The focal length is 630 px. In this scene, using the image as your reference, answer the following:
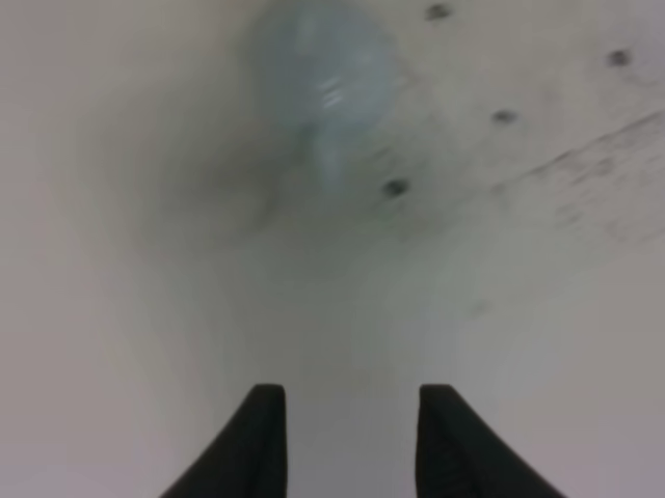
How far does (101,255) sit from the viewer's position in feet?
1.184

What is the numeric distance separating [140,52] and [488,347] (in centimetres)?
25.9

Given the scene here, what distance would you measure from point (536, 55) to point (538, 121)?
0.037 meters

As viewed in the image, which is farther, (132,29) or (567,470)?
(132,29)

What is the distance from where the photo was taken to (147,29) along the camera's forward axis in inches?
14.75

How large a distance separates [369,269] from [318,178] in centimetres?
5.8

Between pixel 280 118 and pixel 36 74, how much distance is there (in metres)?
0.149

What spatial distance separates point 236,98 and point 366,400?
0.185 metres

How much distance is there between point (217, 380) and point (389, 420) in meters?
0.095

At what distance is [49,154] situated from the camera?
0.371 metres

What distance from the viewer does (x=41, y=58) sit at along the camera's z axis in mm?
380

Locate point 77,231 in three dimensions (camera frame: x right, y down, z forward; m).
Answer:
(-0.145, -0.008, 0.364)

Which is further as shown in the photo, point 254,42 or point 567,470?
point 254,42

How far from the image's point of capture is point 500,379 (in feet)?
1.081

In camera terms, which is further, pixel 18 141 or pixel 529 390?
pixel 18 141

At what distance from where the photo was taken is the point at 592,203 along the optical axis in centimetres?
33.7

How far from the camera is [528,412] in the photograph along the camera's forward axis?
325mm

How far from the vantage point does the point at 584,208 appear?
0.337m

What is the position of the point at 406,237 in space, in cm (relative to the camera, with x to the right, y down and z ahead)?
(4.1, -0.5, 34.5)

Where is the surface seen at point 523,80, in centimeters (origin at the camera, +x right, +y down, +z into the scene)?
(10.5, -9.1, 34.9)

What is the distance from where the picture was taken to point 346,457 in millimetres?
333
